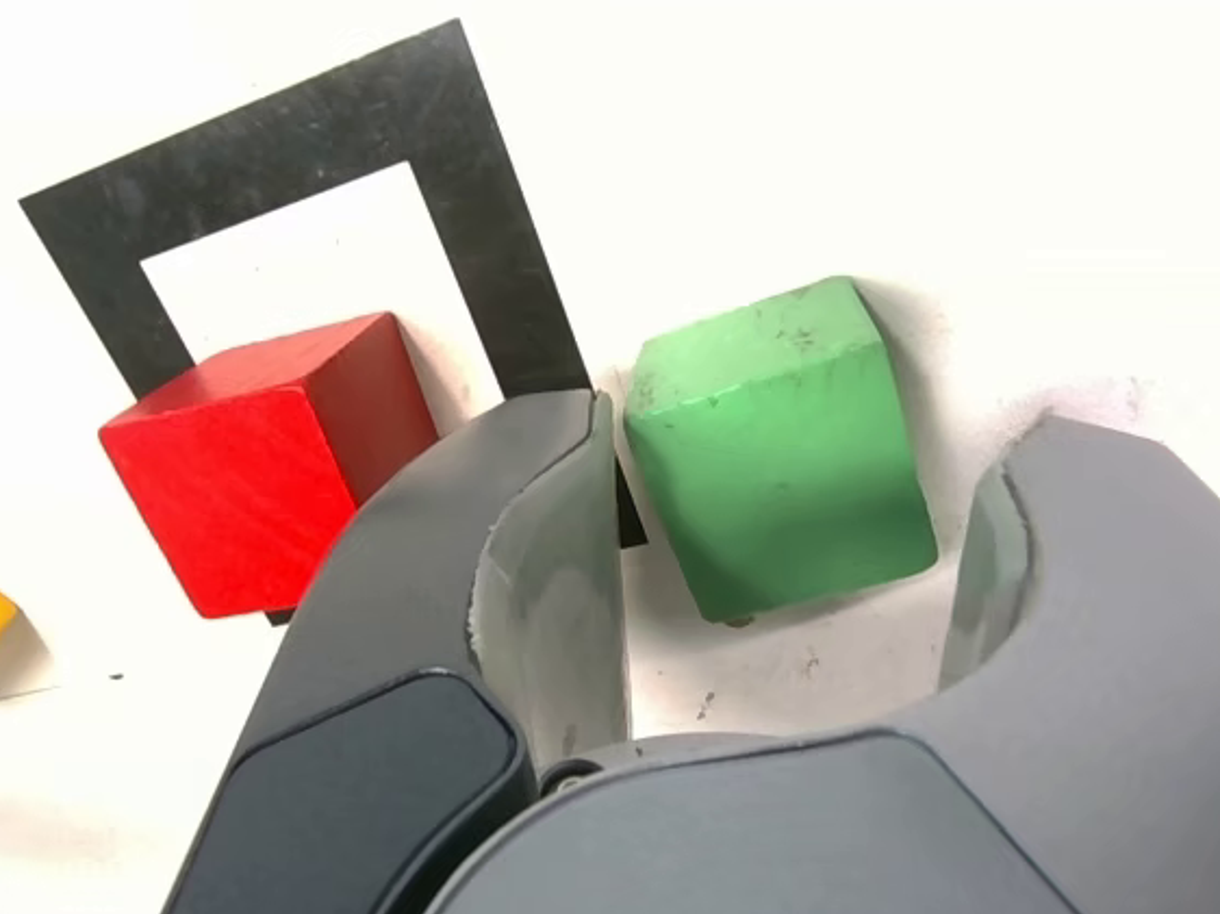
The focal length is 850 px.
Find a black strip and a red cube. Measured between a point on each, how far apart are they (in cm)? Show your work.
Black strip: pixel (409, 100), depth ≈ 14.8 cm
Red cube: pixel (246, 463), depth ≈ 13.9 cm
Offset in the image plane ≈ 6.8 cm
Depth offset = 14.8 - 13.9 = 0.9 cm
Distance = √(offset in the image plane² + depth offset²) = √(6.8² + 0.9²) = 6.9 cm
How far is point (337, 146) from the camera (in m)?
0.153
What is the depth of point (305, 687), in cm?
7.6
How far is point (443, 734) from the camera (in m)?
0.069
